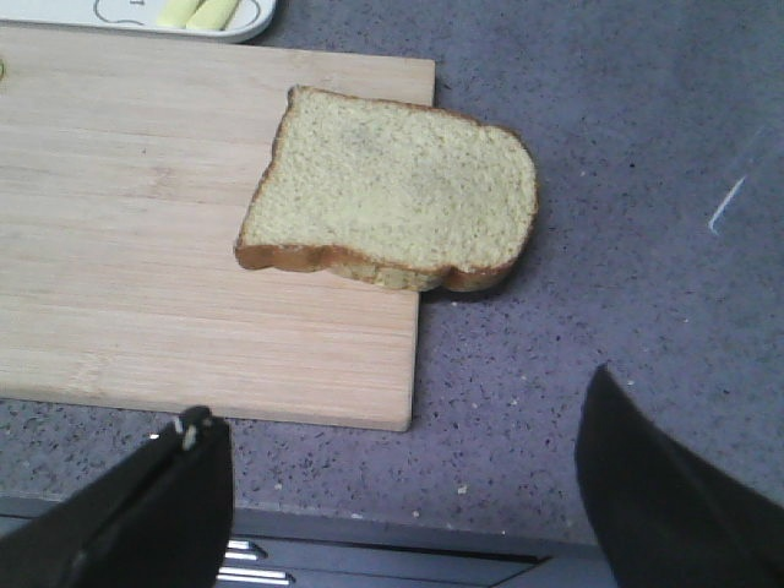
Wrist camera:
Input: Going 110 mm along the direction the fingers point: short of the bread @ (385,192) still?
Output: yes
Input: In gripper terms, how much left/right and up/down until the tool tip points at the bread @ (385,192)? Answer in millimeters.
Output: left: 6, then up: 5
